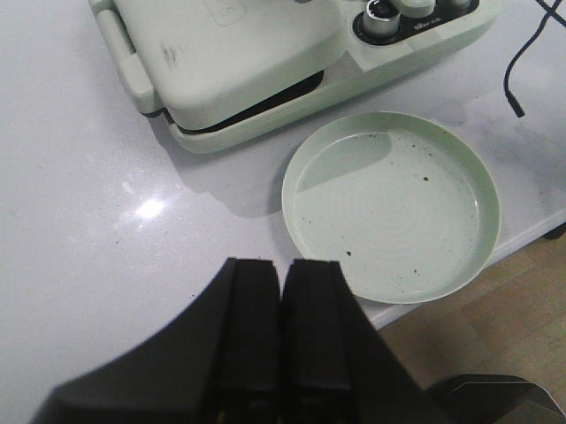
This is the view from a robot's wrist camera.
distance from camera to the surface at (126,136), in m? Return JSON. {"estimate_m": 0.436}
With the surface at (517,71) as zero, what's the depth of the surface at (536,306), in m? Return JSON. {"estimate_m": 0.642}
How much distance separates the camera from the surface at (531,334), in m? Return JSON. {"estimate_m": 1.069}
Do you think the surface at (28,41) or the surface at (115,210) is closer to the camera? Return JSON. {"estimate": "surface at (115,210)"}
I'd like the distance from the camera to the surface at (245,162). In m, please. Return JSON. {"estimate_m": 0.419}
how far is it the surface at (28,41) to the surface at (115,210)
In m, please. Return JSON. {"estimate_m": 0.259}
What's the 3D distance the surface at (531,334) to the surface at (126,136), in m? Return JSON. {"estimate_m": 1.070}
